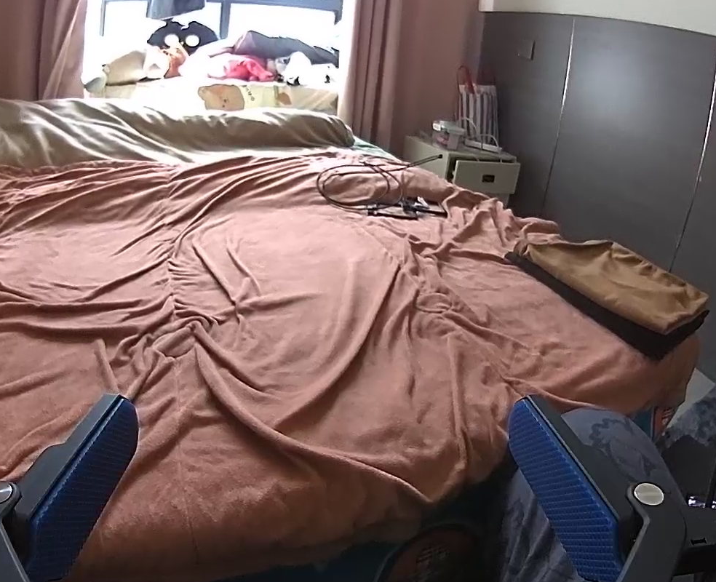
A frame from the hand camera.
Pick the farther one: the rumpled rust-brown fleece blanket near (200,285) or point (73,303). The rumpled rust-brown fleece blanket near (200,285) is further.
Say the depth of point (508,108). 197.2 centimeters from the camera.
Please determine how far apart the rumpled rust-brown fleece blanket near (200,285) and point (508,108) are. Roughly 190.5 centimeters in a straight line.
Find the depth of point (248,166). 103.7 centimeters, roughly.
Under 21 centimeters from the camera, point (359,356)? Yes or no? No.
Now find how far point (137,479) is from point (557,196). Close to 192.5 centimeters.
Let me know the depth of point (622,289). Estimated at 64.1 centimeters.
